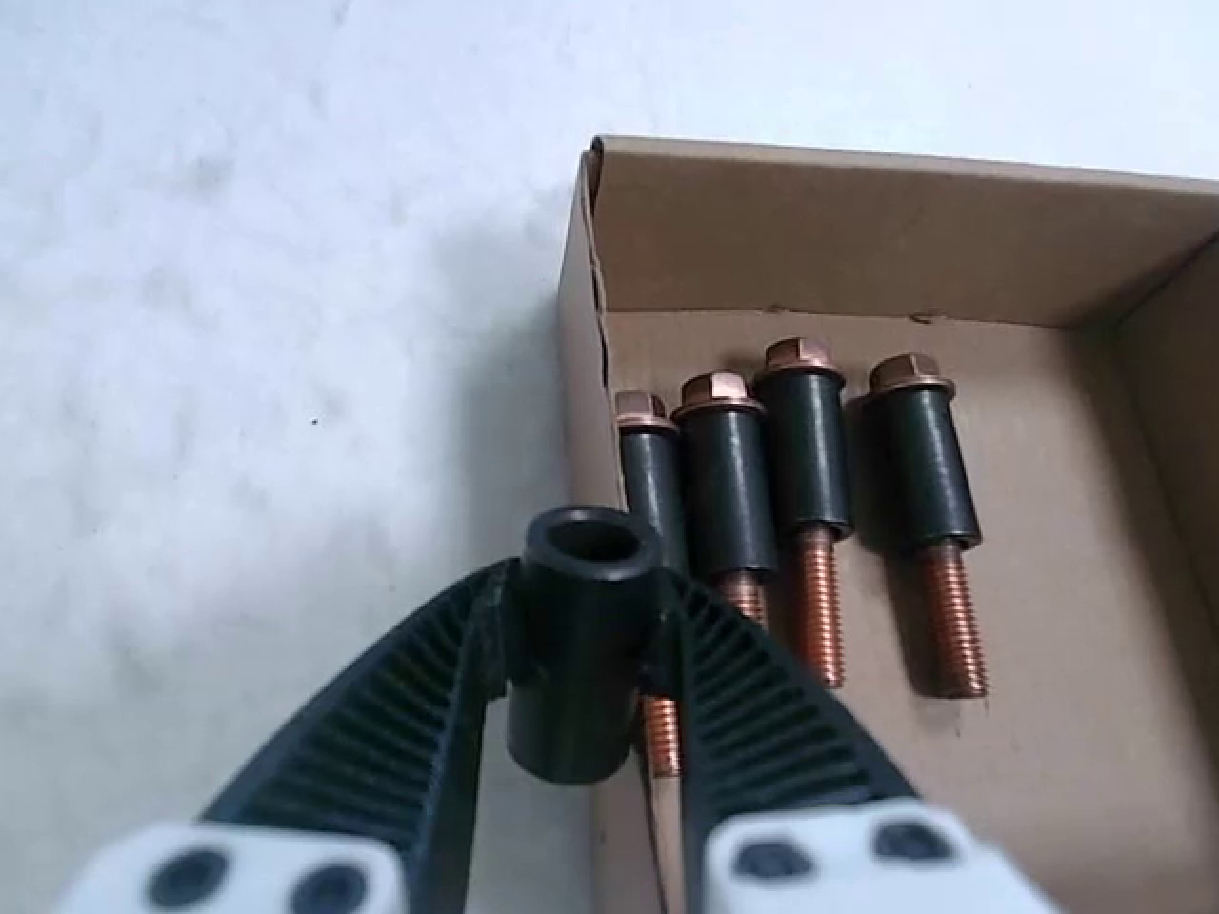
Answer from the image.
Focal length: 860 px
Input: Nearer to camera: the cardboard box, or the black sleeve?
Output: black sleeve
Input: What's the minimum gripper opening that fits around the black sleeve? Answer in metres. A rough figure will do. Number only.
Output: 0.02
Input: longest dimension the black sleeve
Answer in metres. A rough figure will do. Number only.
Output: 0.04
Input: what's the real distance the cardboard box seen at (858, 229) to the black sleeve seen at (576, 650)
Answer in metres. A rough figure will do. Number only.
Output: 0.12
